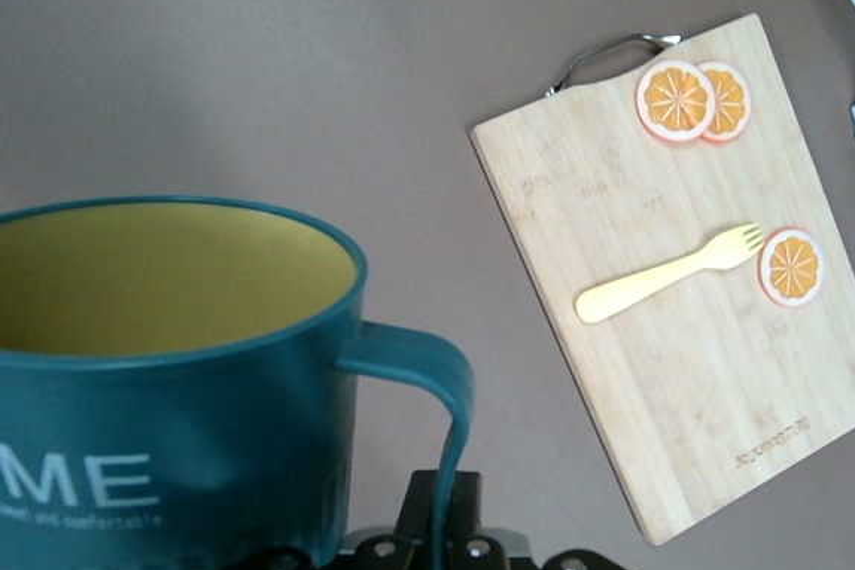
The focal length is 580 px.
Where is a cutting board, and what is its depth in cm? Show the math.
Position in the image: (712, 386)
Edge pixels: (615, 78), (779, 472)
Apparent span = √((779 - 615)² + (472 - 78)²) = 427 px
True span ≈ 32.1 cm
Distance from the camera = focal length · true span / apparent span = 580 · 32.1 / 427 = 43.6 cm
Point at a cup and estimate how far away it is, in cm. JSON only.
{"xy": [124, 456], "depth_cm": 9.1}
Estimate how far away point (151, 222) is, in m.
0.136
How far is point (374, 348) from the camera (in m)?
0.112
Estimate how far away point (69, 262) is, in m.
0.135
